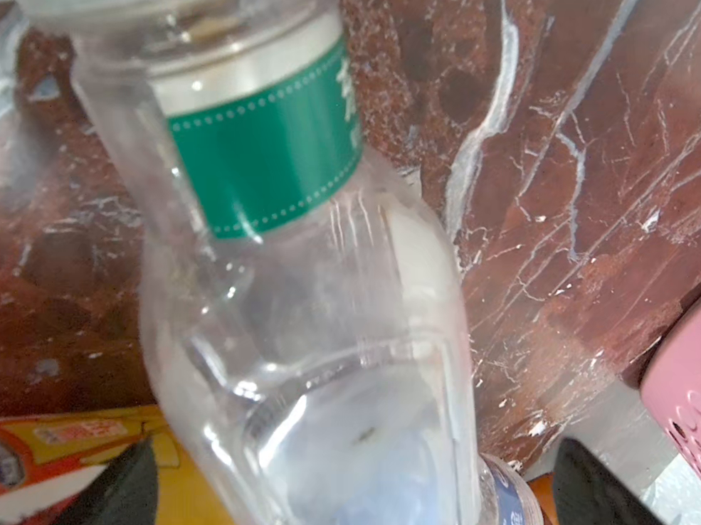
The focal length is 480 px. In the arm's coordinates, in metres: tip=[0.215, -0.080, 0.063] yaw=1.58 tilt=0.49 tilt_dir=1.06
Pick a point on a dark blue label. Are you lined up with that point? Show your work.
Dark blue label: at (507, 500)
Where the gripper would land: (347, 469)
Offset right in the image ≈ 0.088 m
Offset up in the image ≈ -0.150 m
Image right, in the arm's axes = (cos(yaw), sin(yaw)) = (cos(1.58), sin(1.58)) = (-0.009, 1.000)
Image up, in the arm's axes = (-sin(yaw), cos(yaw)) = (-1.000, -0.009)
Move = offset right × image right + offset up × image up = 0.088 × (-0.009, 1.000) + (-0.150) × (-1.000, -0.009) = (0.149, 0.089) m
New position = tip + move = (0.215, -0.080) + (0.149, 0.089) = (0.364, 0.009) m
Distance to move = √(0.149² + 0.089²) = 0.174 m
Lined up (within 0.02 m)? 0.174 ≥ 0.02, so no
